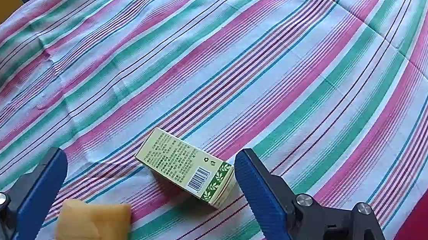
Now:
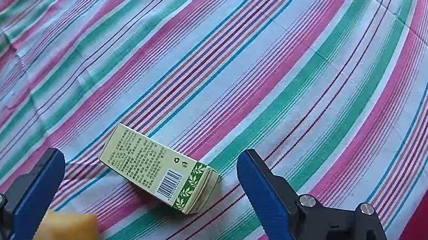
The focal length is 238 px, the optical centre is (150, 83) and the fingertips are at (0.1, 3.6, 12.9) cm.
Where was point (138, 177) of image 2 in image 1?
[171, 173]
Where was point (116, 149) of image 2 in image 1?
[152, 148]
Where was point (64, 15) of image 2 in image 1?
[101, 29]
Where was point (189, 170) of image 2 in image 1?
[216, 168]
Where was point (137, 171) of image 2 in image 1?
[171, 168]
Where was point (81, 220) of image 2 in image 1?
[114, 210]
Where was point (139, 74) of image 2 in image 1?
[172, 89]
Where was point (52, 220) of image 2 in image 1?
[83, 209]
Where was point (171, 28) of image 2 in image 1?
[202, 51]
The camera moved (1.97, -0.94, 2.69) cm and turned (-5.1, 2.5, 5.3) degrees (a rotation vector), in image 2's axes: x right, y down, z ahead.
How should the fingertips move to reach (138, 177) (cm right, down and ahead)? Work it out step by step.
Same point in image 1: (171, 173)
Lens distortion: too large to triangulate
Estimated depth ≈ 13.4 cm
Right of the camera ≈ -0.7 cm
Down from the camera ≈ 5.6 cm
Offset = (right, down, depth) − fingertips = (-0.7, 5.6, 13.4) − (0.1, 3.6, 12.9) = (-0.8, 2.0, 0.5) cm
Would closing now pinch that exact spot? no
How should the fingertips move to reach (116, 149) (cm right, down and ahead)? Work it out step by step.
Same point in image 1: (152, 148)
Lens distortion: small
With the camera's turn undone = (152, 148) rotated by (5.1, -2.5, -5.3) degrees = (147, 126)
Parallax in x = 147 − 116 = 31 px
Pixels from centre = 147 − 150 = -3 px
Depth = (focal length × move right − pixels from centre × move ahead) ÷ parallax = (238 × 1.97 − (-3) × 2.69) ÷ 31 = (468.86 − (-8.07)) ÷ 31 = 476.93 ÷ 31 = 15.4 cm
Right of the camera ≈ -2.3 cm
Down from the camera ≈ 4.4 cm
Offset = (right, down, depth) − fingertips = (-2.3, 4.4, 15.4) − (0.1, 3.6, 12.9) = (-2.4, 0.8, 2.5) cm
Would closing now pinch that exact spot? no
